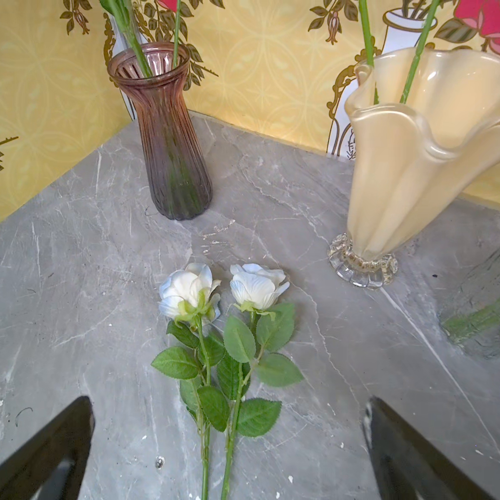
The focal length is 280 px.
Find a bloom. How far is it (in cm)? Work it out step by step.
Pixel: (257, 287)
Endpoints: (230, 286), (288, 286)
Size in the image = 288 - 230 = 58 px
True size ≈ 6.9 cm
Depth = focal length × true size / size in the image = 280 × 6.9 / 58 = 33.3 cm
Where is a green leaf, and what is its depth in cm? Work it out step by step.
Pixel: (260, 412)
Endpoints: (239, 414), (275, 421)
Size in the image = √((275 - 239)² + (421 - 414)²) = 37 px
True size ≈ 3.9 cm
Depth = focal length × true size / size in the image = 280 × 3.9 / 37 = 29.5 cm
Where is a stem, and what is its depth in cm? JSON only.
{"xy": [413, 70], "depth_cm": 25.8}
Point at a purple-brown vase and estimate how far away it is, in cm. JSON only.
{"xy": [179, 183], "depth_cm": 41.7}
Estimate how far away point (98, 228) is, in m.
0.48
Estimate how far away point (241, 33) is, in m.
0.51
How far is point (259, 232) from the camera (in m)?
0.45
